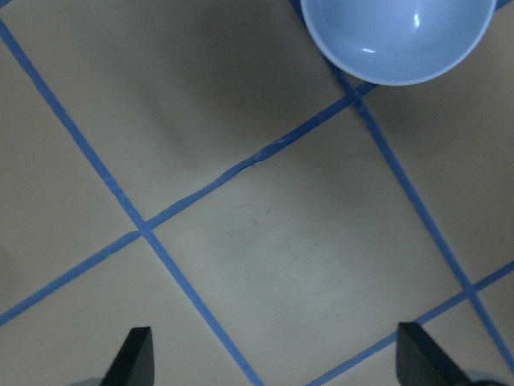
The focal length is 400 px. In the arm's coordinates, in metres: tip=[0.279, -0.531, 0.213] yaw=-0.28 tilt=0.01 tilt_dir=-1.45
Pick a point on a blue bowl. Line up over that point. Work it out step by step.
Blue bowl: pixel (390, 33)
Spot straight below the gripper: (255, 224)
Gap right in the picture ~ 0.117 m
Gap up in the picture ~ 0.166 m
Picture right, in the arm's axes = (cos(yaw), sin(yaw)) = (cos(-0.28), sin(-0.28)) = (0.961, -0.276)
Picture up, in the arm's axes = (-sin(yaw), cos(yaw)) = (0.276, 0.961)
Move = gap right * picture right + gap up * picture up = 0.117 * (0.961, -0.276) + 0.166 * (0.276, 0.961) = (0.158, 0.127) m
New position = tip + move = (0.279, -0.531) + (0.158, 0.127) = (0.437, -0.404) m
Length of the move = sqrt(0.158**2 + 0.127**2) = 0.203 m
Already lined up (within 0.02 m)? 0.203 >= 0.02, so no
